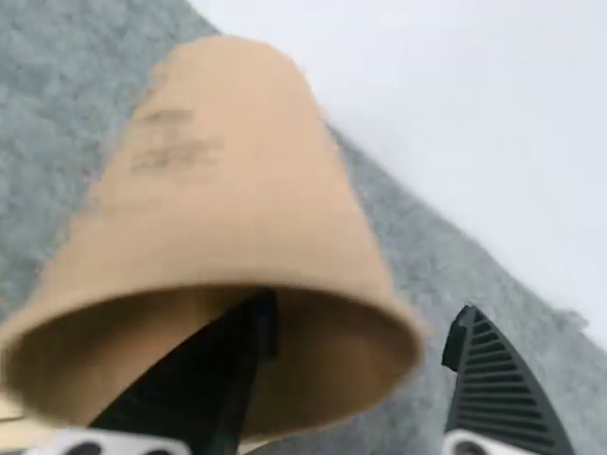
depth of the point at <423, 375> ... 17 centimeters
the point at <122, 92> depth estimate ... 15 centimeters
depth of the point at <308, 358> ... 14 centimeters
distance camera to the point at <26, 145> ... 13 centimeters
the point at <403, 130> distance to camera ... 21 centimeters
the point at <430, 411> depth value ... 16 centimeters
